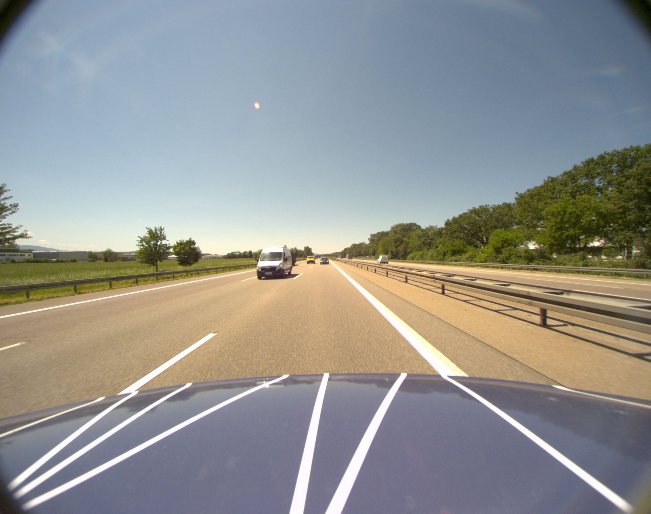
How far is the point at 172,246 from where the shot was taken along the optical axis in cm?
2656

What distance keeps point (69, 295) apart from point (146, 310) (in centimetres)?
903

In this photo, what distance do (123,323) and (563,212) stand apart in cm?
4168

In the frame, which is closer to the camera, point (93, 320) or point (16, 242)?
point (93, 320)

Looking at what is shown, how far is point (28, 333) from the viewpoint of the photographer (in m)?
5.79

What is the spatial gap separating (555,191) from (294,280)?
44742mm

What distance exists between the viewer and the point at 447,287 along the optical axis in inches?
301

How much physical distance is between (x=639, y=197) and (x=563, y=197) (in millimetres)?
11644

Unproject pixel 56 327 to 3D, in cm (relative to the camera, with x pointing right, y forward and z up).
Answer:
(-742, 628, -187)

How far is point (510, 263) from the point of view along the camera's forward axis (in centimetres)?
3061

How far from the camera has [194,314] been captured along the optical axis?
7193 millimetres

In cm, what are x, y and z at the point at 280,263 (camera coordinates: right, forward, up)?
(-349, 1740, -31)

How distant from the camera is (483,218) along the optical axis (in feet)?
174

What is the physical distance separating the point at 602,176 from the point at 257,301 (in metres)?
47.1

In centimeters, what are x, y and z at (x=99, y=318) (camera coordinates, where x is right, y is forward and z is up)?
(-709, 713, -184)

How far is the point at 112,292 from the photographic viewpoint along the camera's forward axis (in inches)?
528

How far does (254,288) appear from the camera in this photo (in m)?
12.5

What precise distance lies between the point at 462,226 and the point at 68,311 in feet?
224

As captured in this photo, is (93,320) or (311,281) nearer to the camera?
(93,320)

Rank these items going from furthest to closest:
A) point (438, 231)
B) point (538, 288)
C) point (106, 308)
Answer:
1. point (438, 231)
2. point (538, 288)
3. point (106, 308)

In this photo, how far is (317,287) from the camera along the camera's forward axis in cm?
1240

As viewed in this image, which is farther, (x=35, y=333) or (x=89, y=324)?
(x=89, y=324)

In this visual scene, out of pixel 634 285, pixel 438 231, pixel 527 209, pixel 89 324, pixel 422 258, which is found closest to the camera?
pixel 89 324
